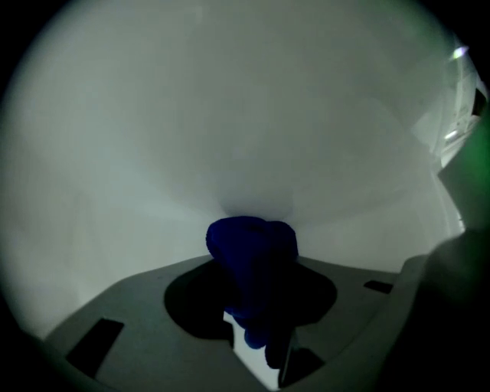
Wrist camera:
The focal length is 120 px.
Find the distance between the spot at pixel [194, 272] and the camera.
Estimated at 6 cm.
